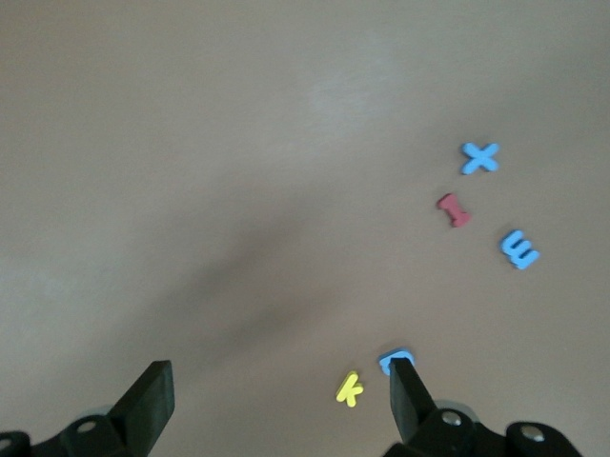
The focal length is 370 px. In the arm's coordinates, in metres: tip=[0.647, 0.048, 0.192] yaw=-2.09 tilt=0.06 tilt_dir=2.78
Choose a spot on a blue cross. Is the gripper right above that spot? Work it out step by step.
Blue cross: pixel (481, 156)
Spot straight below the gripper: (291, 256)
Offset right in the picture ≈ 0.178 m
Offset up in the picture ≈ 0.094 m
Picture right, in the arm's axes = (cos(yaw), sin(yaw)) = (cos(-2.09), sin(-2.09)) = (-0.496, -0.868)
Picture up, in the arm's axes = (-sin(yaw), cos(yaw)) = (0.868, -0.496)
Move = offset right × picture right + offset up × picture up = 0.178 × (-0.496, -0.868) + 0.094 × (0.868, -0.496) = (-0.007, -0.201) m
New position = tip + move = (0.647, 0.048) + (-0.007, -0.201) = (0.640, -0.153) m
Length of the move = √((-0.007)² + (-0.201)²) = 0.201 m
Lined up (within 0.02 m)? 0.201 ≥ 0.02, so no
